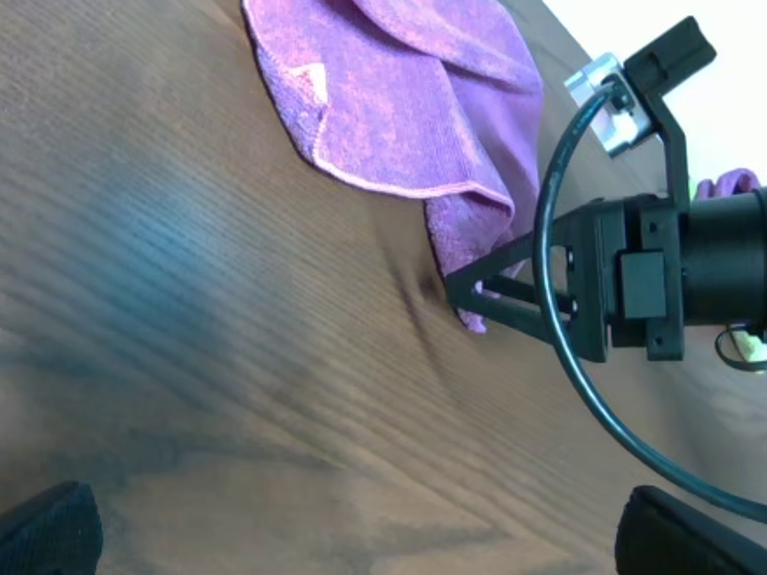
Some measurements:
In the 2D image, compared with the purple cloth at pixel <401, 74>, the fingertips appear lower.
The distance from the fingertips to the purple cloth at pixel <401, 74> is 30 cm.
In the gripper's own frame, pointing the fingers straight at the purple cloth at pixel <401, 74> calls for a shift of 3 cm to the right and 5 cm up.
